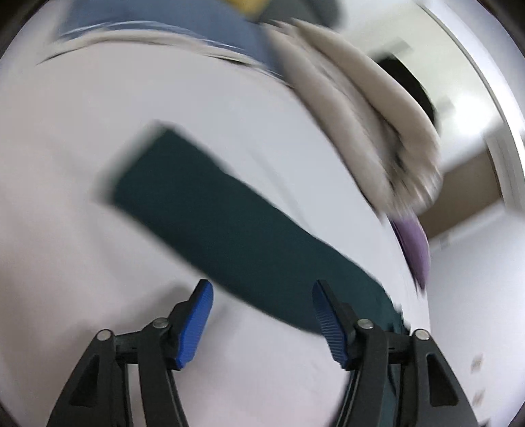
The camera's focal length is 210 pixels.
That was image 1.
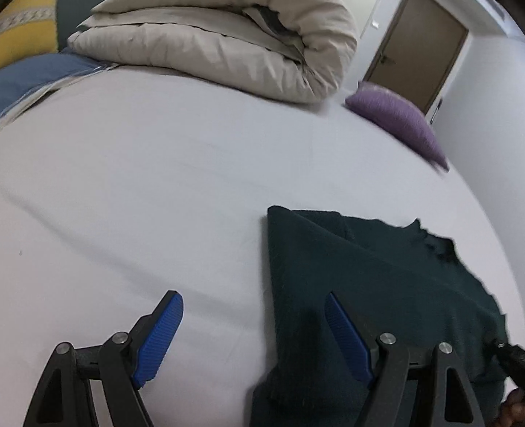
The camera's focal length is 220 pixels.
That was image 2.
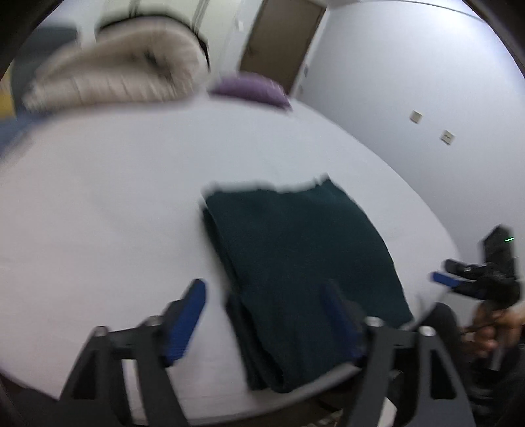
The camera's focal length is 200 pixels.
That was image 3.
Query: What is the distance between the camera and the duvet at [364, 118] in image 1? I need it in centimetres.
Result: 58.7
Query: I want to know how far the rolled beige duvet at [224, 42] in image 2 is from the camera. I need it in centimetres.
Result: 38.1
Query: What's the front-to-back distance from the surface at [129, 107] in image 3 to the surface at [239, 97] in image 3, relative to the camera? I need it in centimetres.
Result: 31.1
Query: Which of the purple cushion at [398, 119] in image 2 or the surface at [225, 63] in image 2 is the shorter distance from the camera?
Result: surface at [225, 63] in image 2
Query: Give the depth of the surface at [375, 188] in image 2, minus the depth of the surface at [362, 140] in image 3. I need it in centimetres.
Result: -127.5
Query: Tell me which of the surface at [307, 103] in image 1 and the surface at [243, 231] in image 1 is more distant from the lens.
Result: surface at [307, 103] in image 1
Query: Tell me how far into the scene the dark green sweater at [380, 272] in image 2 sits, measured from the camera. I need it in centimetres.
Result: 17.0
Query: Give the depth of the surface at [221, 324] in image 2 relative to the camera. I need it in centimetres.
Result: 12.7
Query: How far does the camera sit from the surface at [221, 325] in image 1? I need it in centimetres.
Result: 13.8
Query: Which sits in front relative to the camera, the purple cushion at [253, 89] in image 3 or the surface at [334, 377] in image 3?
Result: surface at [334, 377] in image 3
